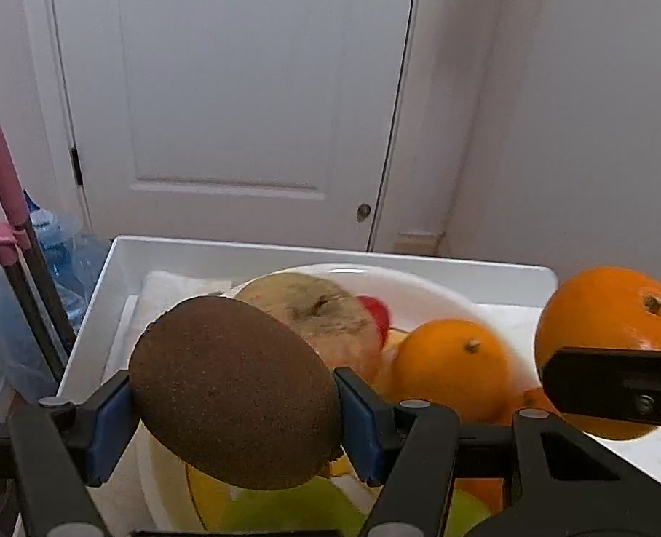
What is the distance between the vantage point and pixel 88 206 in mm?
1328

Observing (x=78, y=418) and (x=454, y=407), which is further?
(x=454, y=407)

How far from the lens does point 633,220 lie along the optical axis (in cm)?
63.7

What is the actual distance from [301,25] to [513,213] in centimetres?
57.2

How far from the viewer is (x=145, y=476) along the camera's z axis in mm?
197

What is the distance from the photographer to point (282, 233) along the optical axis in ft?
4.703

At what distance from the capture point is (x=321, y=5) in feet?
3.342

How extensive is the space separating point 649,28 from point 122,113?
1.077m

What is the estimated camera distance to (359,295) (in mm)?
304

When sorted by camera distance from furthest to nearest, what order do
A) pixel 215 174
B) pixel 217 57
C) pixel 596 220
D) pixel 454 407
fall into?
1. pixel 215 174
2. pixel 217 57
3. pixel 596 220
4. pixel 454 407

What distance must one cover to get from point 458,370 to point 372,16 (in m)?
0.980

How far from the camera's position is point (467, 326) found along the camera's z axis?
256 mm

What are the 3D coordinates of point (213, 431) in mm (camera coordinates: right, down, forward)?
(-27, 40, 125)

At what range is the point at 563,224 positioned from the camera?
0.827 meters

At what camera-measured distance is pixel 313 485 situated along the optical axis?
186mm

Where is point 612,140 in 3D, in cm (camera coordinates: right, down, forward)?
(40.7, -17.5, 68.3)

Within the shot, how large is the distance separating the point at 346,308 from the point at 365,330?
0.014 m

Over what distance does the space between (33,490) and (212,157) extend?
1252mm

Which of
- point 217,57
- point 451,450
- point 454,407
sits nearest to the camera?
point 451,450

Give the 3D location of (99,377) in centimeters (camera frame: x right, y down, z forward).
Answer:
(-11.2, 5.5, 24.7)

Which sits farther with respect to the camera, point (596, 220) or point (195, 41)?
point (195, 41)

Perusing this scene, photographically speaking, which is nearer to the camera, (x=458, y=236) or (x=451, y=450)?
(x=451, y=450)

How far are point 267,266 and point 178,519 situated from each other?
15.2 centimetres
